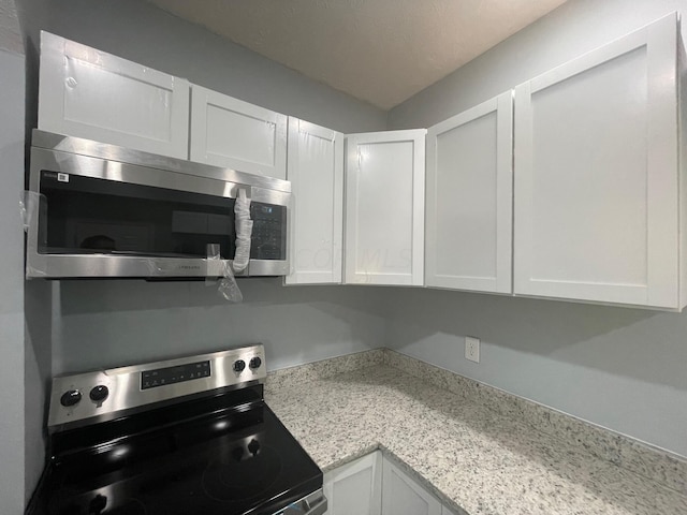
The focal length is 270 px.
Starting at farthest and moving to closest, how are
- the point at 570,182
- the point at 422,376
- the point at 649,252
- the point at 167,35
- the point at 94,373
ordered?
the point at 422,376
the point at 167,35
the point at 94,373
the point at 570,182
the point at 649,252

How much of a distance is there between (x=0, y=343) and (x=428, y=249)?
1362mm

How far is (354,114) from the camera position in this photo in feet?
5.84

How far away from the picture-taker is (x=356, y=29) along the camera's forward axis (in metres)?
1.21

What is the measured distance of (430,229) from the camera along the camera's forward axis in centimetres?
126

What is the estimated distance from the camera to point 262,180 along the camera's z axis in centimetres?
102

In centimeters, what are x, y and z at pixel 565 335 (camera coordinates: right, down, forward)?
(88, 31, 108)

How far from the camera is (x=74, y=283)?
3.33 feet

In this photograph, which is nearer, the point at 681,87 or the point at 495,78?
the point at 681,87

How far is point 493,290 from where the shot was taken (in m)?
1.02

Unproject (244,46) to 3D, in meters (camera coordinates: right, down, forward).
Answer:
(-0.49, -1.05, 1.36)

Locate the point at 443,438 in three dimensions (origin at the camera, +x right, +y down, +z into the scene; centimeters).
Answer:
(39, 71, 107)

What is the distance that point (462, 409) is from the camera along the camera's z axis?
130cm

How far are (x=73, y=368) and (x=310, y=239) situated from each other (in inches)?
39.6

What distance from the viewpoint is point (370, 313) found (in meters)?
1.88

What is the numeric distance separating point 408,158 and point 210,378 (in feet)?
4.42

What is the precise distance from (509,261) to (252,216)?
933 millimetres

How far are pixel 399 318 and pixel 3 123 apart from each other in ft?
5.94

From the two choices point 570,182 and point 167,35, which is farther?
point 167,35

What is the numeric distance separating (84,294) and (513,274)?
5.19 feet

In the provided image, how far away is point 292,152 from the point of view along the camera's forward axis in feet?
3.89

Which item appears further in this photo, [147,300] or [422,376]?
[422,376]

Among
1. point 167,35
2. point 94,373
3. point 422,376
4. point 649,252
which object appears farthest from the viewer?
point 422,376
